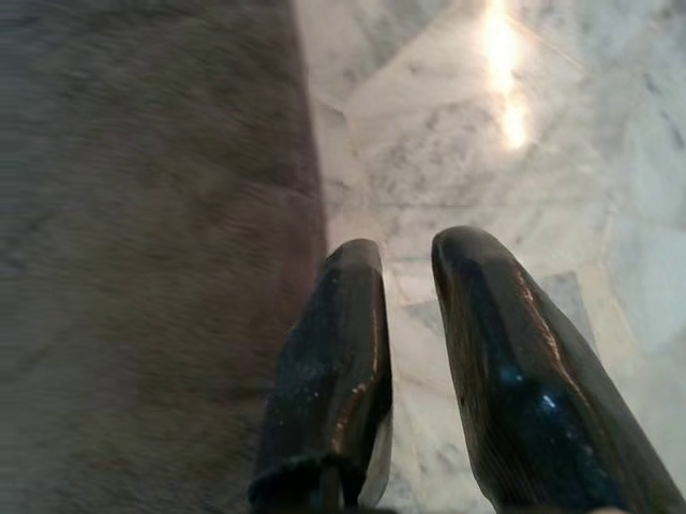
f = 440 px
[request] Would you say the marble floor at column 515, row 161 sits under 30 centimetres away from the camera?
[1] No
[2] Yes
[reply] 1
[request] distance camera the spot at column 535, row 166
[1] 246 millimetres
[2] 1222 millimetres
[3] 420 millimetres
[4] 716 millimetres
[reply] 4
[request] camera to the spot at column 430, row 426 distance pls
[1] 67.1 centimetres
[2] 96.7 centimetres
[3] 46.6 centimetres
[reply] 1
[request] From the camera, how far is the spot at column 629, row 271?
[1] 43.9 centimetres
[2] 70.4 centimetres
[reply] 2
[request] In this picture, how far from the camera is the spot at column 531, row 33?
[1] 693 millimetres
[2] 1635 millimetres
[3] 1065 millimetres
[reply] 1
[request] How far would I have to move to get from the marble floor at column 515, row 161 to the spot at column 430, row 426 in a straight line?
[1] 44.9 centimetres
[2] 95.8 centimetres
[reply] 1
